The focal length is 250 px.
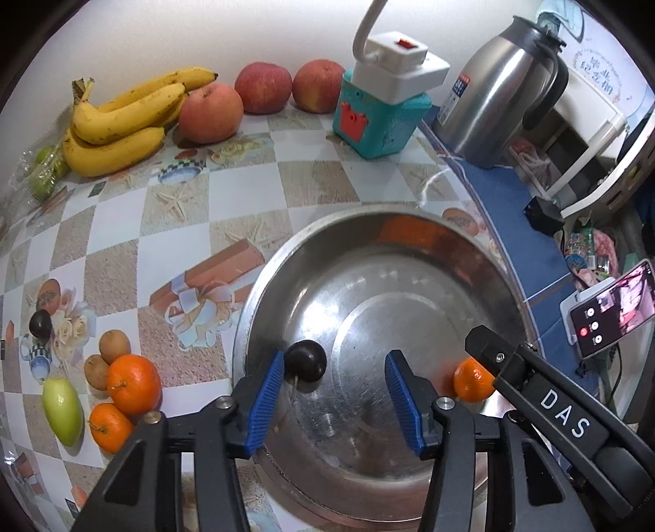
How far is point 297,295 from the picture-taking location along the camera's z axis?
0.548 ft

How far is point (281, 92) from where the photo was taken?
22.9 cm

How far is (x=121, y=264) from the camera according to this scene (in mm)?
153

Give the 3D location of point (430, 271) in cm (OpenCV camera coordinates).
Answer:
(8.5, -1.4, 20.5)

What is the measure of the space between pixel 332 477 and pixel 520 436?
0.397 ft

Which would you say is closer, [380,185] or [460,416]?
[460,416]

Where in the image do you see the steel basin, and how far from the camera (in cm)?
(409, 229), 19.2 cm

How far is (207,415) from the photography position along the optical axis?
0.07 meters

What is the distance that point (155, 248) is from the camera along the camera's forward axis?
16.5 centimetres

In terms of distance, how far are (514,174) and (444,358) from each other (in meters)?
0.40

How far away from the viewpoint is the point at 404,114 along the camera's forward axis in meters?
0.19

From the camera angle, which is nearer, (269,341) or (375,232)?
(269,341)

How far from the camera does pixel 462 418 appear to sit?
6.4 cm

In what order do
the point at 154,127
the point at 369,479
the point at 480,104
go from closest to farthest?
the point at 369,479
the point at 154,127
the point at 480,104

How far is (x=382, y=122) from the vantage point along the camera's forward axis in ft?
0.66

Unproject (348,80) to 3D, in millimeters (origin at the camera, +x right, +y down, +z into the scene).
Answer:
(16, -202, 183)

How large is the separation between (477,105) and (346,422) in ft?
1.32

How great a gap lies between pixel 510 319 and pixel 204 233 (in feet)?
0.89
